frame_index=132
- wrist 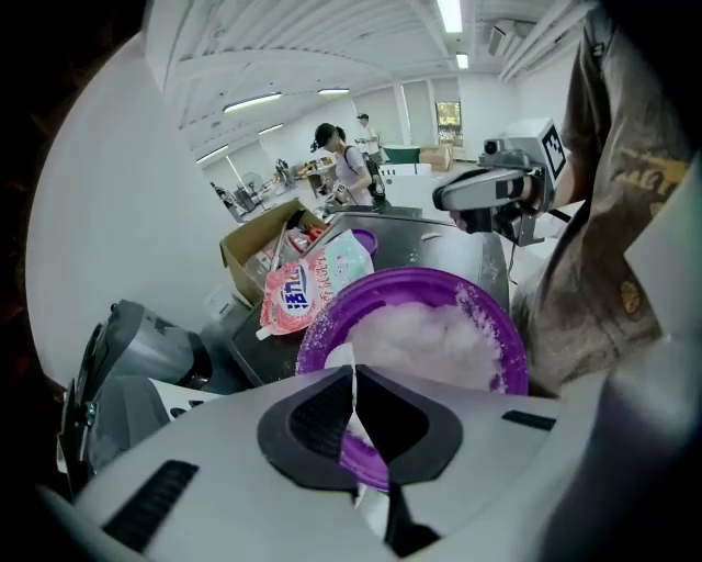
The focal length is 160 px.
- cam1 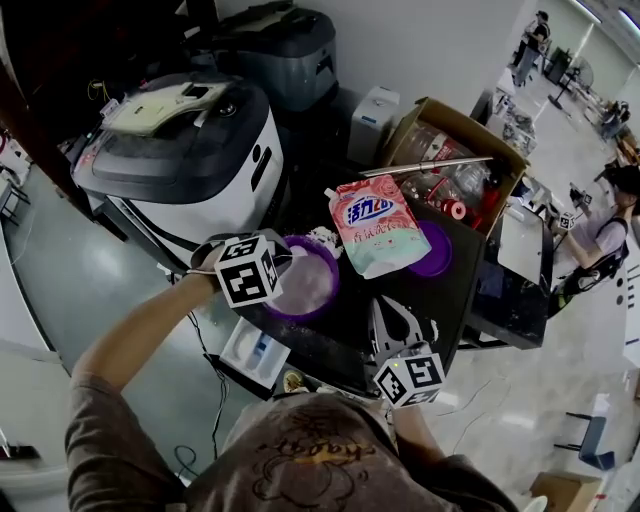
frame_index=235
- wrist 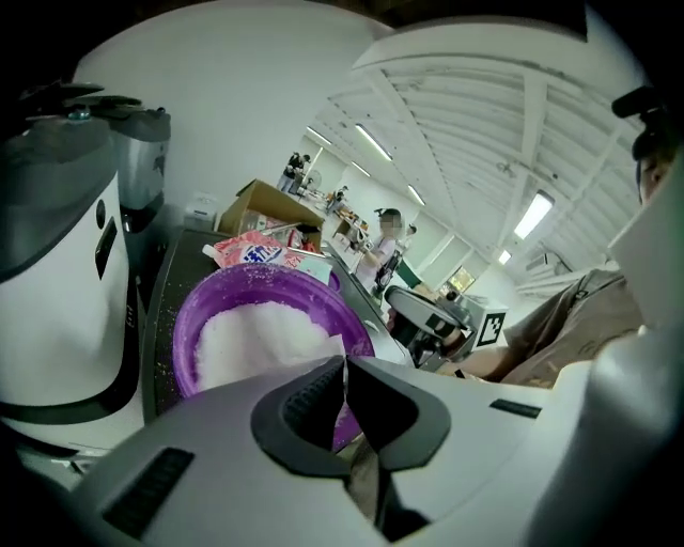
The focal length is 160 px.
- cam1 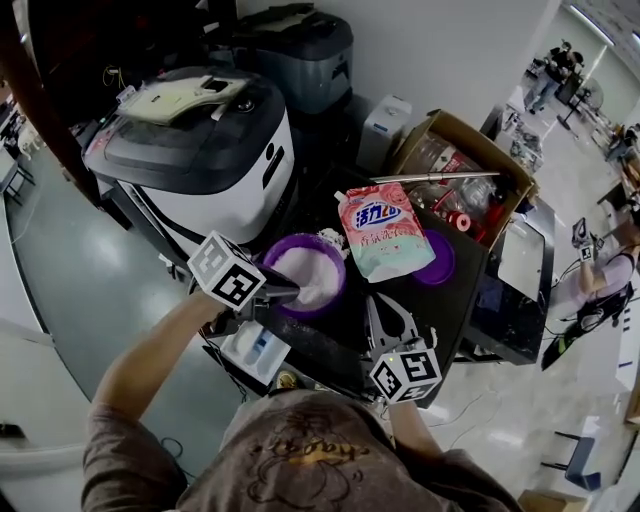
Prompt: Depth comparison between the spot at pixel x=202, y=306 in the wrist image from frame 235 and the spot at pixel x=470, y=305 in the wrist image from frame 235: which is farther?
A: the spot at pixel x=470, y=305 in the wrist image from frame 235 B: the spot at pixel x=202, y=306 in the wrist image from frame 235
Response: A

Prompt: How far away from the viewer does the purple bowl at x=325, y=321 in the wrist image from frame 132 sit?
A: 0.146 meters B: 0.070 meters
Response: A

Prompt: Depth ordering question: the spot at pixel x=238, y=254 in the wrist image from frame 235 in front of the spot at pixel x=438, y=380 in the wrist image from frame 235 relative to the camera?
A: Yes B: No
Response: B

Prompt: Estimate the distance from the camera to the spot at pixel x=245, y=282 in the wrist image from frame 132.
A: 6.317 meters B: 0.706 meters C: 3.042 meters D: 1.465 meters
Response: B

